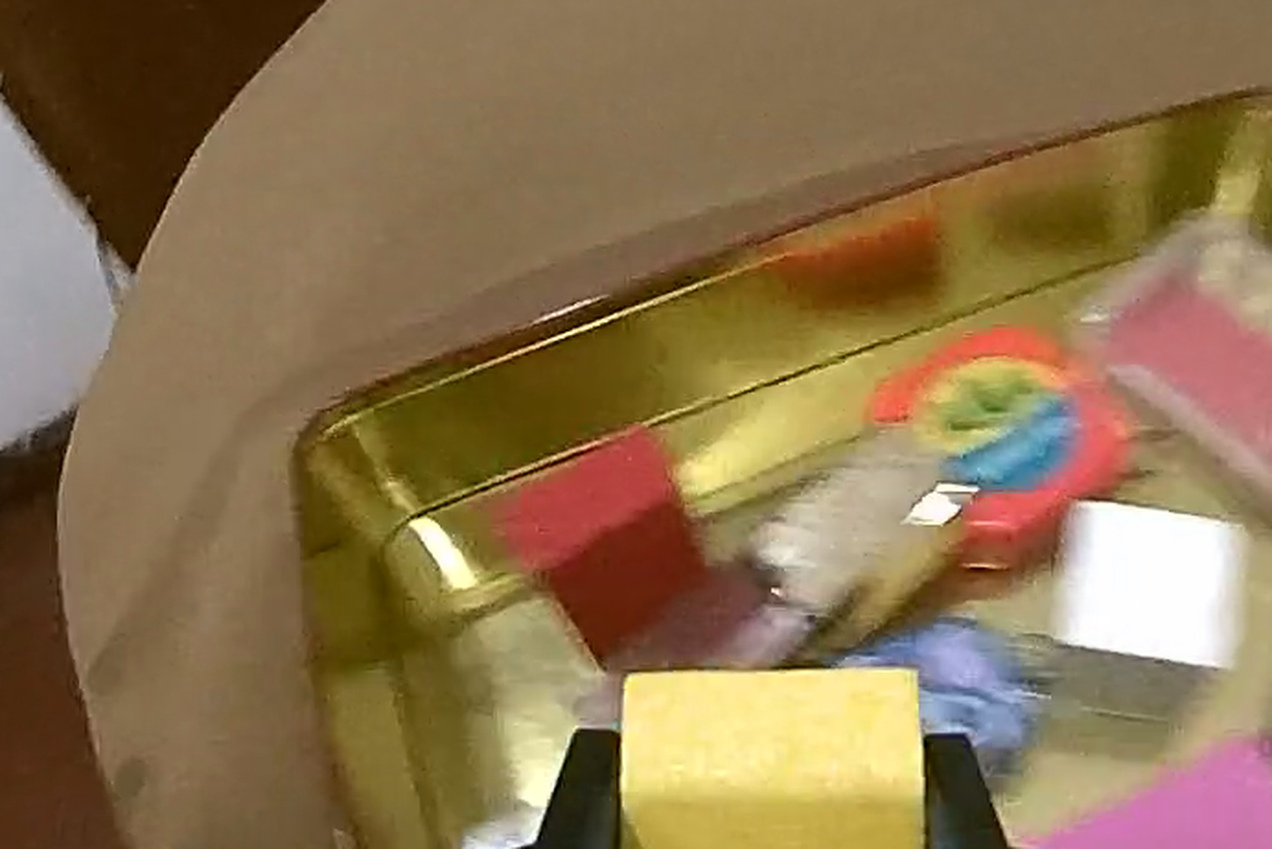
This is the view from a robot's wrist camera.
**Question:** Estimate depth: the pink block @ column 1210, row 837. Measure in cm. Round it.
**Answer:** ~22 cm

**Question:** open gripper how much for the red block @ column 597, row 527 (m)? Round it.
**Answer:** ~0.03 m

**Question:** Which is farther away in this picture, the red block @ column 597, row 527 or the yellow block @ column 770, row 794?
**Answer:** the red block

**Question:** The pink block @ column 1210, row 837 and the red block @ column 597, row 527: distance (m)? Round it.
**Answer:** ~0.14 m

